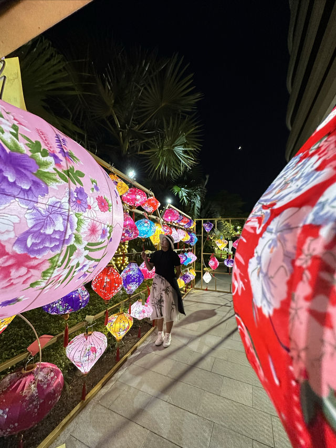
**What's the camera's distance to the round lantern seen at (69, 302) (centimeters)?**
I'd estimate 150.6 cm.

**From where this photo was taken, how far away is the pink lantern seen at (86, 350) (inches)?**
62.1 in, roughly.

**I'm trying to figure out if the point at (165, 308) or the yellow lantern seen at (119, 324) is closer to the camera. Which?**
The yellow lantern seen at (119, 324) is the nearer one.

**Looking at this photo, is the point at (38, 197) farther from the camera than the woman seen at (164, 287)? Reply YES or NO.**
NO

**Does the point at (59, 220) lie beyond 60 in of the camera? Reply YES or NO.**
NO

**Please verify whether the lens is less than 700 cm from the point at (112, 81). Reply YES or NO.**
YES

